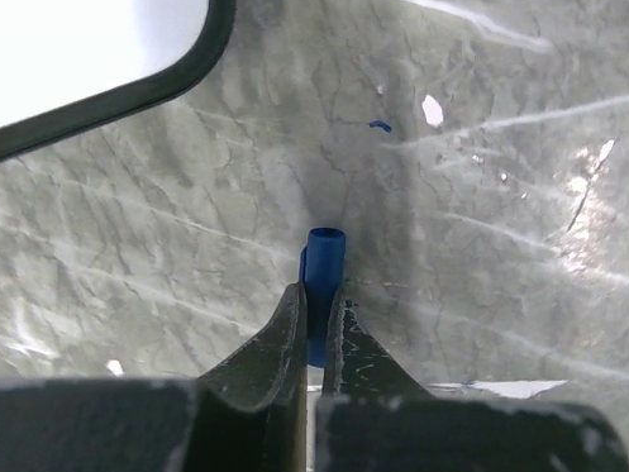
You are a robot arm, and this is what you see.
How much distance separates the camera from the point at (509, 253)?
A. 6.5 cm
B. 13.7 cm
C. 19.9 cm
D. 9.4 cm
B. 13.7 cm
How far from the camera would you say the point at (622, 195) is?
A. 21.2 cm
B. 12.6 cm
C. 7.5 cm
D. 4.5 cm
B. 12.6 cm
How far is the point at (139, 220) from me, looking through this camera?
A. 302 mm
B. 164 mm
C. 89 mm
B. 164 mm
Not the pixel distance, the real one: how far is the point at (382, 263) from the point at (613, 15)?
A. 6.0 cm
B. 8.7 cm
B. 8.7 cm
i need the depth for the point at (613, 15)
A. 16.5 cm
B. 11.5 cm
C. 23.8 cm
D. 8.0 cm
B. 11.5 cm
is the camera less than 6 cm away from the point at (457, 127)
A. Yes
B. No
B. No
